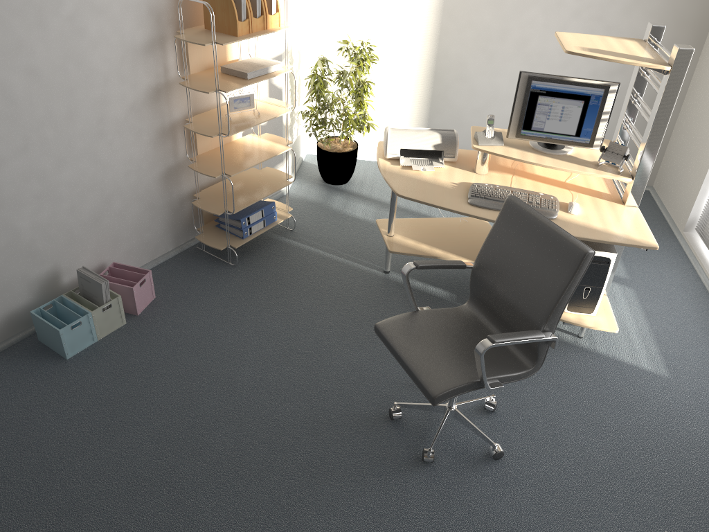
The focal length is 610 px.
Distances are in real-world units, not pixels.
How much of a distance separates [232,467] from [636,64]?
2642 mm

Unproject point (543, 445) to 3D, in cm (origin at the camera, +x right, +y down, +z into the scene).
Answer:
(88, 83, 286)

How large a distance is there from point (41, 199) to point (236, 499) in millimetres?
1780

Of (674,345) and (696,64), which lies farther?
(696,64)

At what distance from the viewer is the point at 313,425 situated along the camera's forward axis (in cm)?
288

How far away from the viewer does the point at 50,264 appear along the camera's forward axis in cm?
327

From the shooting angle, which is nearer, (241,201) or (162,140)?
(162,140)

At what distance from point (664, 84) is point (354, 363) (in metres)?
2.07

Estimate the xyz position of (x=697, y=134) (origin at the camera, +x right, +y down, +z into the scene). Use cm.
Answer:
(250, -96, 447)

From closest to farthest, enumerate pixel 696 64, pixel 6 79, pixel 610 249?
pixel 6 79
pixel 610 249
pixel 696 64

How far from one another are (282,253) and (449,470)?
1.91 m

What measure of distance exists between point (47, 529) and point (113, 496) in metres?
0.26

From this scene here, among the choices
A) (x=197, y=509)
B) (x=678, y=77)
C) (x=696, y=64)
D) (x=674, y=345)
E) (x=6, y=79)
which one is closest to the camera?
(x=197, y=509)

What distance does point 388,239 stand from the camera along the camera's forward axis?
148 inches

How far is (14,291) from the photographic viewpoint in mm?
3150

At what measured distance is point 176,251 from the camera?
13.1 feet

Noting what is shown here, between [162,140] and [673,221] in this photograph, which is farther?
[673,221]

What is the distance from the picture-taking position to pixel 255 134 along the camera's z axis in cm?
412

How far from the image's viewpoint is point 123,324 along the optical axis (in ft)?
11.1

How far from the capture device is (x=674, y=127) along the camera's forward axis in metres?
4.90

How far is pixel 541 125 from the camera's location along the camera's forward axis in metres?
3.40

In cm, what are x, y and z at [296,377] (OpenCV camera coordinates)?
(-29, 57, 313)

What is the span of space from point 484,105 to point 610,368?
8.30 feet
